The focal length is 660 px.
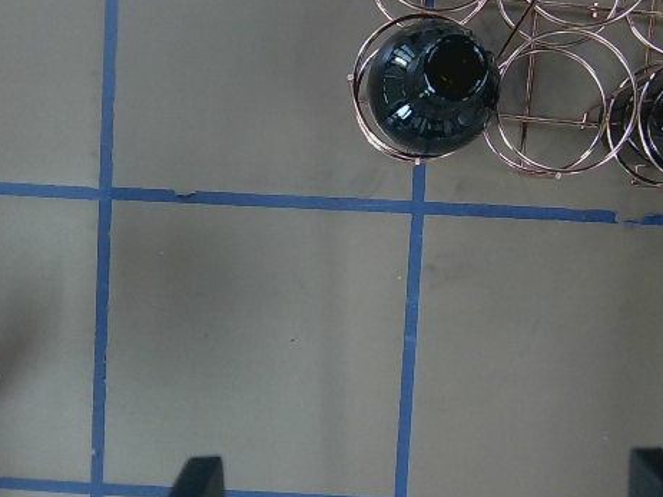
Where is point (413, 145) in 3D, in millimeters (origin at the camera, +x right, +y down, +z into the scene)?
(44, -56, 354)

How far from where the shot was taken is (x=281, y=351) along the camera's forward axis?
1.754 ft

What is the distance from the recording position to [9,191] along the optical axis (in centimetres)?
53.8

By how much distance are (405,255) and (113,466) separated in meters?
0.29

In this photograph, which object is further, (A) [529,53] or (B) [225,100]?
(B) [225,100]

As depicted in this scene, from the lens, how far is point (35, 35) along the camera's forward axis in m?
0.52

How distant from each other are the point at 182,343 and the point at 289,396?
9.5 cm

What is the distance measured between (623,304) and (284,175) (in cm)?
28.6

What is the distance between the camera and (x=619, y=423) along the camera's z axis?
51.9cm

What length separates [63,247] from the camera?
0.54m

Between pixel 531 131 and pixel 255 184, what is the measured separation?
0.719 feet

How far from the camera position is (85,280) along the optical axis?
541 mm

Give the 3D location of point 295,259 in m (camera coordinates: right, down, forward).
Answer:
(-0.028, 0.009, 0.526)

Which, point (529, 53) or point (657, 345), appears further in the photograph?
point (657, 345)

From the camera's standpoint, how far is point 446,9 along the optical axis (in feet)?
1.62

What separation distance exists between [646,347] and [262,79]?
368 millimetres

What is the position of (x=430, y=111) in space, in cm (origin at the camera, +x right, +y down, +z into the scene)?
(4.9, -6.9, 32.6)

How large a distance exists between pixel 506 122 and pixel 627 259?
0.14 metres

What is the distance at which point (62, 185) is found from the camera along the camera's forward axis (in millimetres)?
534

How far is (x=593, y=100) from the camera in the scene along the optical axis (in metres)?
0.49

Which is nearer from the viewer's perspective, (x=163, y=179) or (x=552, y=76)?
(x=552, y=76)
